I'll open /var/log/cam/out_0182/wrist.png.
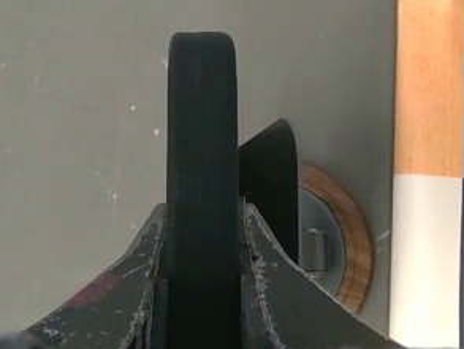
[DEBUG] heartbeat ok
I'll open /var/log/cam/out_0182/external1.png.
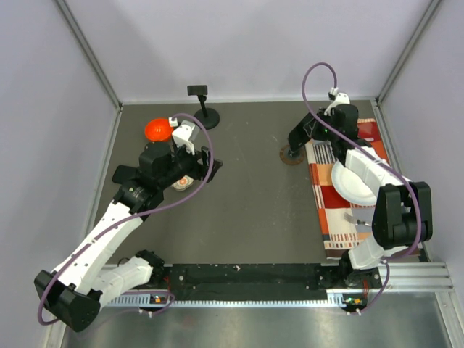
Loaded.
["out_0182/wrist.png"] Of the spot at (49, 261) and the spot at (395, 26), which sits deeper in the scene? spot at (49, 261)
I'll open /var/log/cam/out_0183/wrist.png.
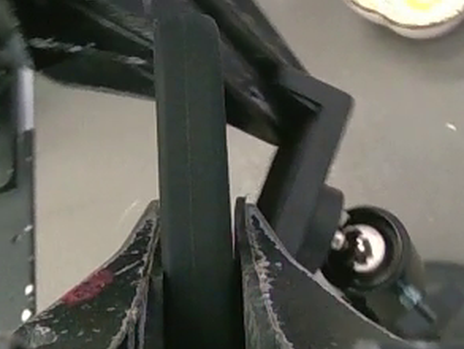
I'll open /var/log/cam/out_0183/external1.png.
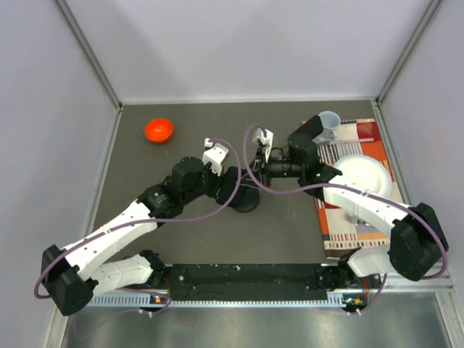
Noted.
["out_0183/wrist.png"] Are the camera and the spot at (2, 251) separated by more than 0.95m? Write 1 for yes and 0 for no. 0
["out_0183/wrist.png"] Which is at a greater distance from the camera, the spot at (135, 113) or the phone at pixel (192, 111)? spot at (135, 113)
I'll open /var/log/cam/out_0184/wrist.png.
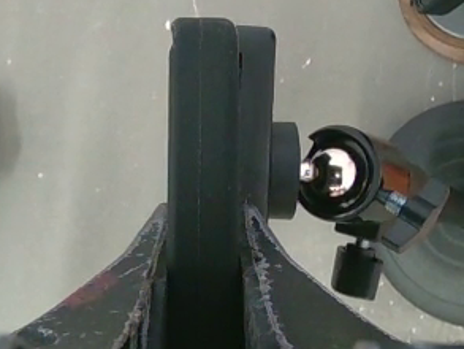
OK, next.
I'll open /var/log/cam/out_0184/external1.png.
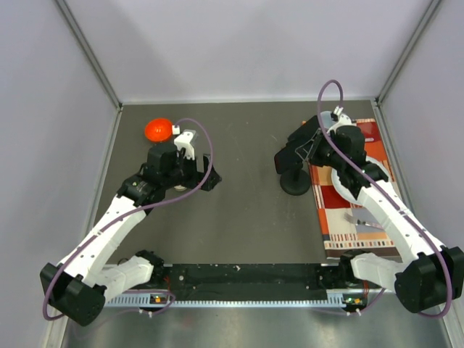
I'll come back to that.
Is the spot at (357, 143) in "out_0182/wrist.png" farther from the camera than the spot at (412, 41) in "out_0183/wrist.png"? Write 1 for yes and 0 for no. 0
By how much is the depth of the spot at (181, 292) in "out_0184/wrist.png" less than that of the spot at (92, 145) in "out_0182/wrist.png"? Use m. 0.248
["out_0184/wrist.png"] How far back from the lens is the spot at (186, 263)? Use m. 0.108
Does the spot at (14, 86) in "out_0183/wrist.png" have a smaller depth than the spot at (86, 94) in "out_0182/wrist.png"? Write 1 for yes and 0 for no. 0
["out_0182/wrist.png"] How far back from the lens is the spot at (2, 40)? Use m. 0.392
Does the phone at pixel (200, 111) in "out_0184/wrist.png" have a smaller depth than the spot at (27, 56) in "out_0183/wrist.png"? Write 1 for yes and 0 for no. 1
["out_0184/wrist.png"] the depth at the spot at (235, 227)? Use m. 0.111
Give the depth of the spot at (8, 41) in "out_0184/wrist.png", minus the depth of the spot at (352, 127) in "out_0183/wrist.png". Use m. 0.126
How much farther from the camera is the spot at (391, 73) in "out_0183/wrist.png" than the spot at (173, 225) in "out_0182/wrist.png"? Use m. 0.289
